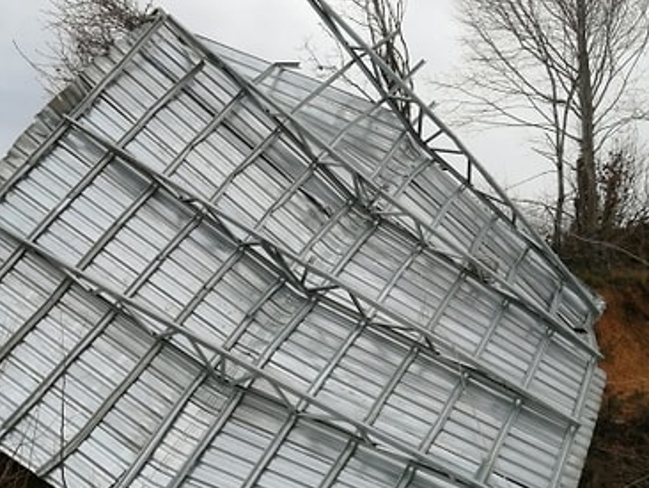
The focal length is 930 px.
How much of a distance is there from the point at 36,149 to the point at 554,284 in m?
8.96

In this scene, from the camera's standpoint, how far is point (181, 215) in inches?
532

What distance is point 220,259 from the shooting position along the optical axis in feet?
43.9

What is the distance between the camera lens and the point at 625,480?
47.7 feet

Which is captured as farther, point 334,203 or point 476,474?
point 334,203

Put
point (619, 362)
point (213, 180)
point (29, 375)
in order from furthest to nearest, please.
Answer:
point (619, 362) > point (213, 180) > point (29, 375)

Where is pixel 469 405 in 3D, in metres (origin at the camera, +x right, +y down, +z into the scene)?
(2.05, 2.30, 13.19)

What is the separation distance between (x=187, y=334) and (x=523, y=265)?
6987 mm

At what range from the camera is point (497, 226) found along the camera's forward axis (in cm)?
1660

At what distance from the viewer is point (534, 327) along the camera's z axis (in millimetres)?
15190

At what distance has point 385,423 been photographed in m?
12.5

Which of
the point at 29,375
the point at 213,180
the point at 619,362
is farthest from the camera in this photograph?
the point at 619,362

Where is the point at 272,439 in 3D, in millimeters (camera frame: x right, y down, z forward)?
(-677, 2532, 11873)

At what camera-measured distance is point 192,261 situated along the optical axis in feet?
43.4

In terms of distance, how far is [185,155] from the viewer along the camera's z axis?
46.0ft

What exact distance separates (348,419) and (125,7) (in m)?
15.1

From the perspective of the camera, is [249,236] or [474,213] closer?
[249,236]

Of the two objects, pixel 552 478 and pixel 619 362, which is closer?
pixel 552 478

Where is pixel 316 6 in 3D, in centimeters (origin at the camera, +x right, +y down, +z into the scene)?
(-14, -377, 1497)

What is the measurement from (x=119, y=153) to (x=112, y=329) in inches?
107

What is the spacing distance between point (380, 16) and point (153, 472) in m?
19.2

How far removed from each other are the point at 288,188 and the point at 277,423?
4098mm

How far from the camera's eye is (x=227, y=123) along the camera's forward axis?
14726mm
